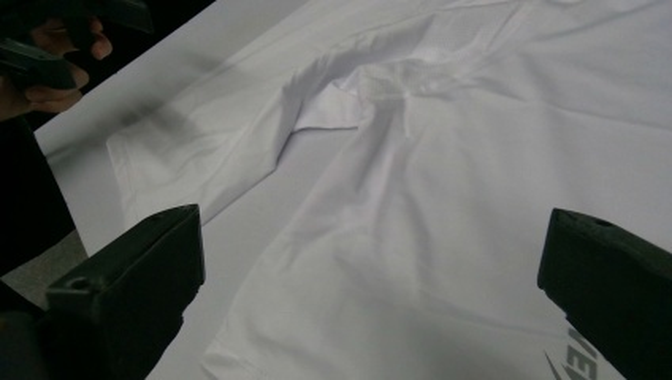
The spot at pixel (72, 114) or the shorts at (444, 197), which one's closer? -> the shorts at (444, 197)
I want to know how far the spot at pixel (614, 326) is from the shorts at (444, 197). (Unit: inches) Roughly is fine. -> about 5in
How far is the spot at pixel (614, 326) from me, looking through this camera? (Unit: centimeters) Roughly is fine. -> about 7cm
